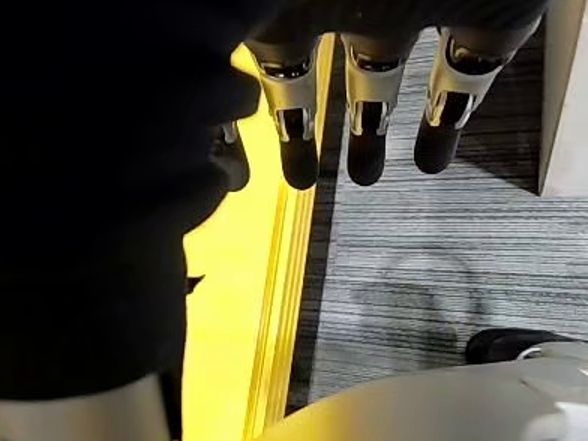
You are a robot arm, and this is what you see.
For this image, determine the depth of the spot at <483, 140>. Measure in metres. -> about 0.586 metres
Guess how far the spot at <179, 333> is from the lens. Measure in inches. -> about 2.7 inches
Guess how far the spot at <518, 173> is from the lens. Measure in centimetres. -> about 55.6 centimetres
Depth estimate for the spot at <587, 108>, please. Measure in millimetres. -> about 335 millimetres
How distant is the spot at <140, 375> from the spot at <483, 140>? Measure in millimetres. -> about 602 millimetres
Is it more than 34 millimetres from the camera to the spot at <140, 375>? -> yes
